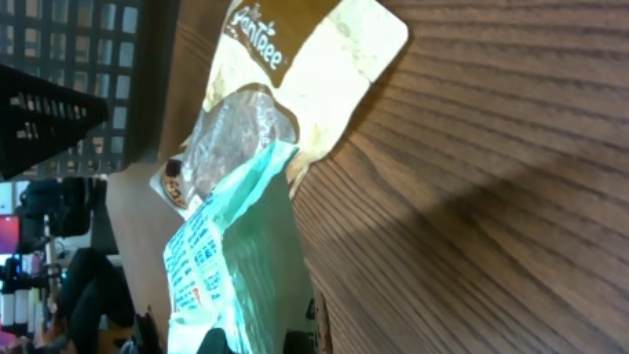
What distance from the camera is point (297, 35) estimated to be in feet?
0.761

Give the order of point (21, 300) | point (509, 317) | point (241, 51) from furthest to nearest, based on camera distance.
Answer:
point (21, 300), point (241, 51), point (509, 317)

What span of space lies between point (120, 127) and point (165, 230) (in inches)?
5.14

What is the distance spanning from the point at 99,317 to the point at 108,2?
5.286 feet

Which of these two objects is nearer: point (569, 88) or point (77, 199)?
point (569, 88)

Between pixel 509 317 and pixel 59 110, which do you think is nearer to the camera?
pixel 509 317

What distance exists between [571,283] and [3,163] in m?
0.295

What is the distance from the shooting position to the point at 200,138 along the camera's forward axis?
0.299 m

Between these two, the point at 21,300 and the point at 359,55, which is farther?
the point at 21,300

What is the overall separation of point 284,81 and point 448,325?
14.3 centimetres

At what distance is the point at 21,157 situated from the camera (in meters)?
0.265

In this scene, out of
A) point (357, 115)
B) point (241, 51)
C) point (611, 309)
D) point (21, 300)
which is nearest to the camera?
point (611, 309)

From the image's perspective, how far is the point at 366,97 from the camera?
0.741 feet

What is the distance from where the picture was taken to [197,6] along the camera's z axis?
0.440 meters

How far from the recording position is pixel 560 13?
151 mm

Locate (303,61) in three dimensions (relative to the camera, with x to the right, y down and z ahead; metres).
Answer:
(-0.006, -0.058, 0.229)

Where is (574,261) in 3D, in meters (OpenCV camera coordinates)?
(0.079, 0.026, 0.144)

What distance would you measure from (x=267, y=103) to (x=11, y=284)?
7.997 ft

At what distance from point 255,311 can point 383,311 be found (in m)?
0.140

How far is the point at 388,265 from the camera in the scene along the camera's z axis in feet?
0.686

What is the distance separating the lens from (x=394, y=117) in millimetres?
210

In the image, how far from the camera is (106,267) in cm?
184.6

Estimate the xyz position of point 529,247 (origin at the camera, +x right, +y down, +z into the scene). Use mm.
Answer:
(71, 24, 156)
